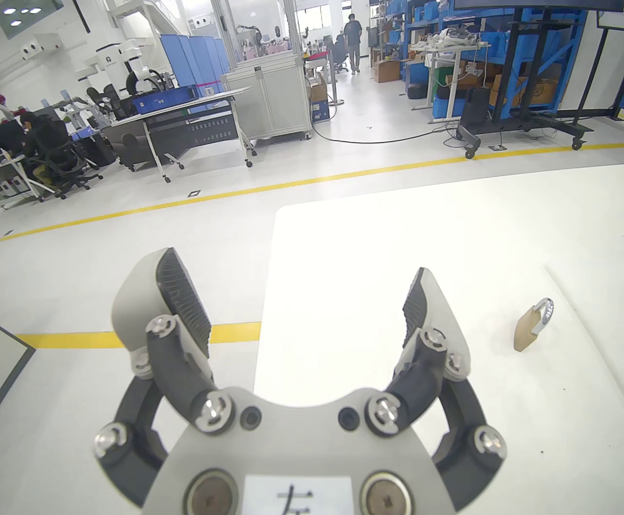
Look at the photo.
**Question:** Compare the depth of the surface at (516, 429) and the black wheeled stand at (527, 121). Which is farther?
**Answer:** the black wheeled stand at (527, 121)

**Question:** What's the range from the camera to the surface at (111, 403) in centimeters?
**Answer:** ~98.6cm

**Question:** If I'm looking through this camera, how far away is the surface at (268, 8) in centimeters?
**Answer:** ~238.0cm

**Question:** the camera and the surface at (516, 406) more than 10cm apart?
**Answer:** yep

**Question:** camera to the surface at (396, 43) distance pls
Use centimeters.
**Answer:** ~441.7cm

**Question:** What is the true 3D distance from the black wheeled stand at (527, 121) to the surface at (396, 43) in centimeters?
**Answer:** ~393.5cm

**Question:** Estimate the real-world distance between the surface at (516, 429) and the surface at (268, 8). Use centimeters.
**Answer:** ~368.2cm

